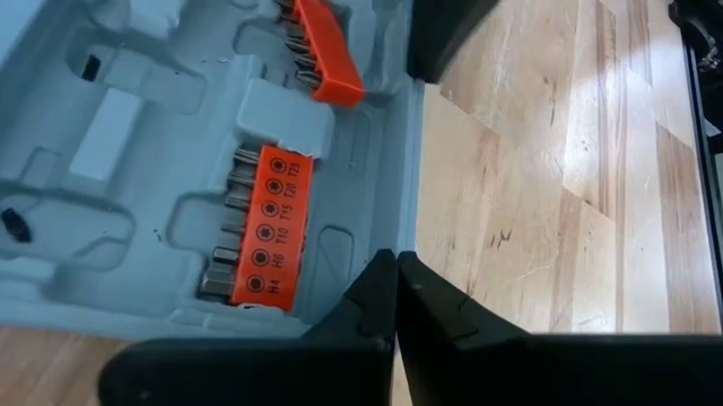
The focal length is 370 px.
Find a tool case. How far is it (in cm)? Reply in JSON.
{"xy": [151, 85], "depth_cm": 11.5}
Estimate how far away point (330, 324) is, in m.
0.062
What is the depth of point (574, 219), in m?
0.196
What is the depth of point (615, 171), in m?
0.229
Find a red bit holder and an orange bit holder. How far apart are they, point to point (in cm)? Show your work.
Red bit holder: at (328, 72), depth ≈ 12.4 cm
Orange bit holder: at (272, 243), depth ≈ 10.7 cm
Gap across the image ≈ 5.8 cm
Depth gap = 12.4 - 10.7 = 1.7 cm
Straight-line distance = √(gap across the image² + depth gap²) = √(5.8² + 1.7²) = 6.0 cm
